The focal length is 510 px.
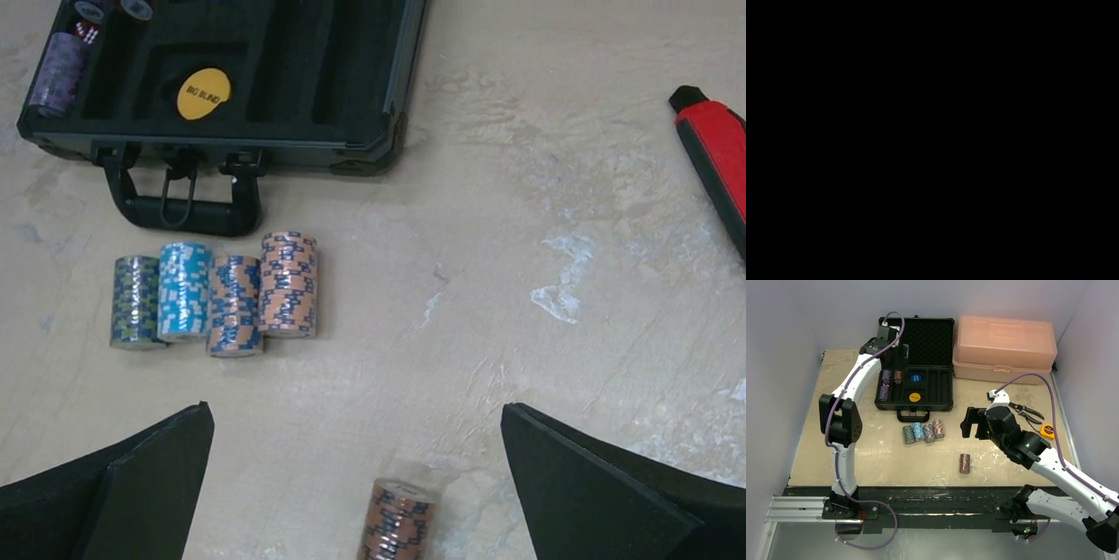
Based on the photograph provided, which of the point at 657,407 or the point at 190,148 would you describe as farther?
the point at 190,148

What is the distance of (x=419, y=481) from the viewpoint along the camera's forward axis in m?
0.322

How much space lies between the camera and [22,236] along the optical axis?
46.5cm

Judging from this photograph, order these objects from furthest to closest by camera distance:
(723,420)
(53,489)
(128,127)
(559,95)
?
(128,127)
(559,95)
(723,420)
(53,489)

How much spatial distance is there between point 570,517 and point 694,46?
371 millimetres

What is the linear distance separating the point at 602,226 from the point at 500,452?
0.161m

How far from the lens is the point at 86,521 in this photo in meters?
0.076

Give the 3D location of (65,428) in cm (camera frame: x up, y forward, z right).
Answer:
(-12.0, 40.0, -24.8)

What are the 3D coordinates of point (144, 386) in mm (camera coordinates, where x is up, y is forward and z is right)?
(-84, 391, -179)

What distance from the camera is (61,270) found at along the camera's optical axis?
442 millimetres

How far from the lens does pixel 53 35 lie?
421 mm

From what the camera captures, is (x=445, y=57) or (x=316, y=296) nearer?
(x=316, y=296)

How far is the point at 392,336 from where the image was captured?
1.150 ft

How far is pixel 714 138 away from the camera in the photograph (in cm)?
31.3

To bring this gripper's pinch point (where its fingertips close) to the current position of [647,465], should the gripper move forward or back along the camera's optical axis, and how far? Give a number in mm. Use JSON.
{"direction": "back", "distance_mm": 55}

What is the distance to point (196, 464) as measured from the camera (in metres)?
0.128

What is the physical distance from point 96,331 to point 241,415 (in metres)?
0.154

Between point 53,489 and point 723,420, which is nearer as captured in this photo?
point 53,489

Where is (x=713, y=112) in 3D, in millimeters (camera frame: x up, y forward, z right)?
(105, 319, 213)

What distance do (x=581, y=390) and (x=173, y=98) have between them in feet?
1.241

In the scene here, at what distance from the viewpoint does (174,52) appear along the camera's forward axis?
1.344 ft

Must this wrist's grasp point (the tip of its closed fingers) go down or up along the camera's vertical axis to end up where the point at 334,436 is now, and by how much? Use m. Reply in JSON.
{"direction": "down", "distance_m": 0.068}

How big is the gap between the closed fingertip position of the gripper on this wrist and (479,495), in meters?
0.203

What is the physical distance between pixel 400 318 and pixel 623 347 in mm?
142

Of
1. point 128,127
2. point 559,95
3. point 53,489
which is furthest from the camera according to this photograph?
point 128,127

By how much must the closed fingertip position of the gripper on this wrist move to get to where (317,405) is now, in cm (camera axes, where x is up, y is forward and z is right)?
(-5.0, 20.6, -3.4)

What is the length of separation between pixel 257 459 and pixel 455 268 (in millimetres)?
193
